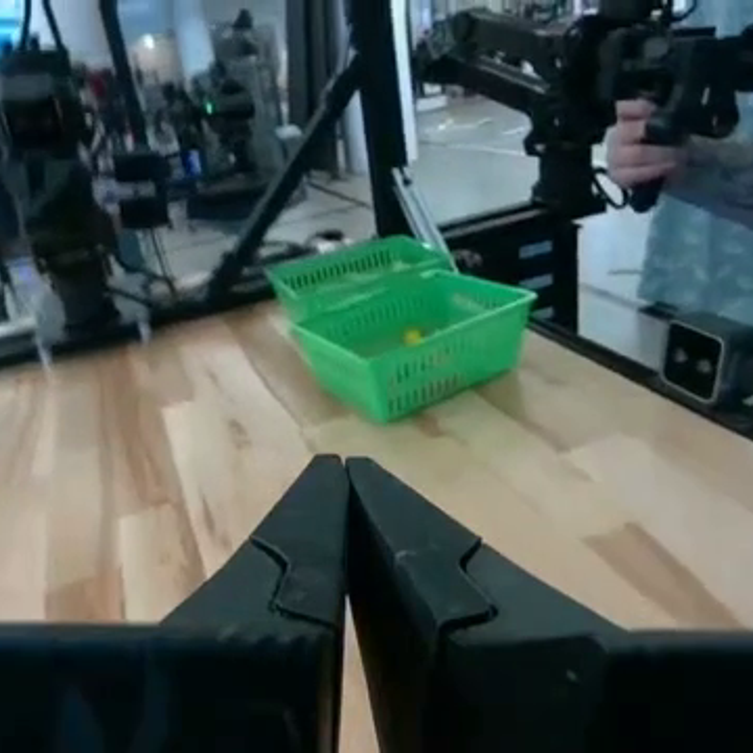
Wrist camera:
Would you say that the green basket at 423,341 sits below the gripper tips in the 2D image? Nope
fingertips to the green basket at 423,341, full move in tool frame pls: Right: 8.3 cm, then down: 7.8 cm, then forward: 35.4 cm
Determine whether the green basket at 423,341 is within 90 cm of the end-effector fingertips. Yep
